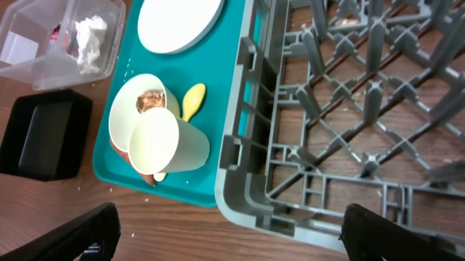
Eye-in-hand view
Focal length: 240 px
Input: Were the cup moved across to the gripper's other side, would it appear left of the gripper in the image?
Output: No.
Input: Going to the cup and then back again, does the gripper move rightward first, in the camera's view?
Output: No.
